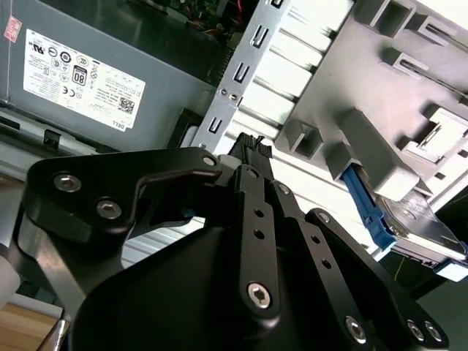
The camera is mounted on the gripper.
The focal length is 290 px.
The object referred to as the small white sticker at (61, 74) is roughly 78 mm long.
The distance from the camera to the small white sticker at (61, 74) is 191 mm.
